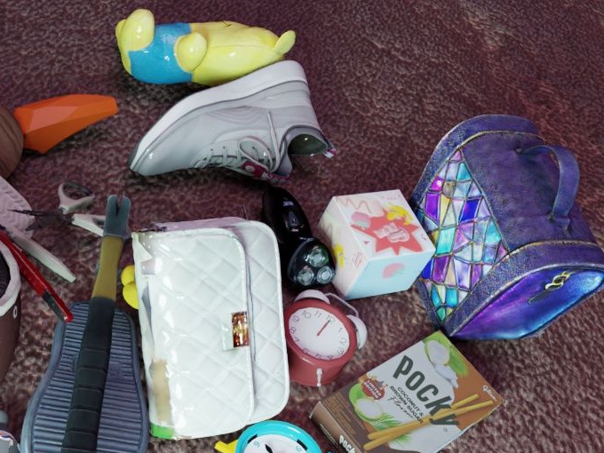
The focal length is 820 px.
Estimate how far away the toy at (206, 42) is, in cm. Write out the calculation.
Edges: (115, 34), (283, 58)
Physical size across the view ≈ 21.3 cm
Size in the image = √((283 − 115)² + (58 − 34)²) = 170 px
Distance from the camera = focal length × physical size ÷ size in the image = 820 × 21.3 ÷ 170 = 102.7 cm
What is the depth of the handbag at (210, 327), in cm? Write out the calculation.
Edges: (210, 219), (210, 437)
Physical size across the view ≈ 19.9 cm
Size in the image = 437 − 219 = 218 px
Distance from the camera = focal length × physical size ÷ size in the image = 820 × 19.9 ÷ 218 = 74.9 cm
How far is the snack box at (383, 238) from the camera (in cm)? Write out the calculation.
Edges: (326, 243), (433, 243)
Physical size across the view ≈ 12.2 cm
Size in the image = 433 − 326 = 107 px
Distance from the camera = focal length × physical size ÷ size in the image = 820 × 12.2 ÷ 107 = 93.5 cm
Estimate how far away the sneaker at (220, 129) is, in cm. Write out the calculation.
Edges: (130, 169), (311, 101)
Physical size across the view ≈ 22.8 cm
Size in the image = √((311 − 130)² + (169 − 101)²) = 193 px
Distance from the camera = focal length × physical size ÷ size in the image = 820 × 22.8 ÷ 193 = 96.9 cm
